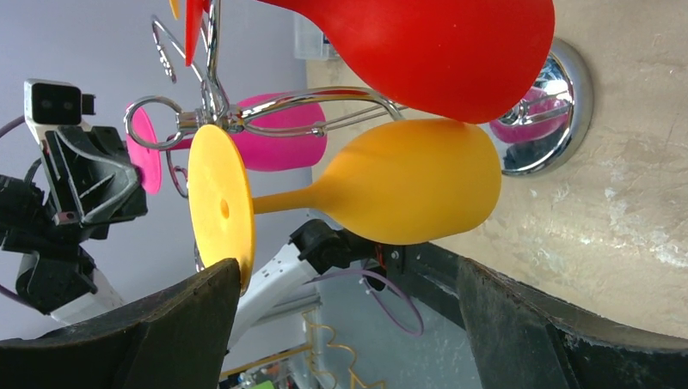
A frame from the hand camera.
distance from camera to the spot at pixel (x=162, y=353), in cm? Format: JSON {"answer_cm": 8.4}
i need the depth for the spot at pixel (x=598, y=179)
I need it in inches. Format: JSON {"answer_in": 13.3}
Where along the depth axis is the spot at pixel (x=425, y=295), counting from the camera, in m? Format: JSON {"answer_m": 0.589}
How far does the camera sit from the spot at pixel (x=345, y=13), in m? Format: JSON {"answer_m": 0.170}
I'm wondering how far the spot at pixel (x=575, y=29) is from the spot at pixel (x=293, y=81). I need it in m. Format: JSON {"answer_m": 0.635}
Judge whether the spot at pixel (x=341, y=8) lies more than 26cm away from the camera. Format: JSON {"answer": false}
